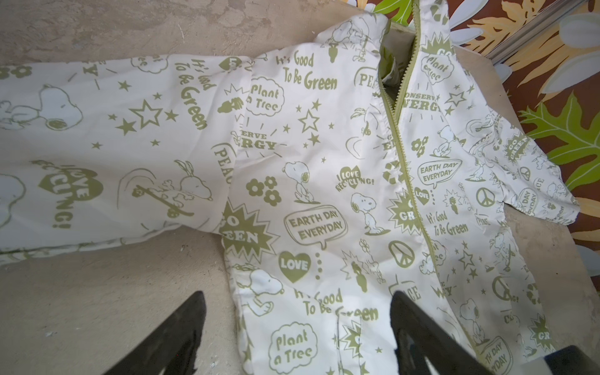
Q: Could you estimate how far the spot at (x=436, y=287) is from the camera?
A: 9.3 inches
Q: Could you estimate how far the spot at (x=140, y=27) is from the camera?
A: 9.3 inches
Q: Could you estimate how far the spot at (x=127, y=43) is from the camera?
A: 8.9 inches
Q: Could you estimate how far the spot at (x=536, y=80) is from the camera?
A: 22.2 inches
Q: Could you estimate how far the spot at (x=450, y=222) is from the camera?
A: 12.7 inches
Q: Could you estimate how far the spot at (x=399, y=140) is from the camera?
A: 11.0 inches
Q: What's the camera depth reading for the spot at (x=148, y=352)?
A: 2.5 inches
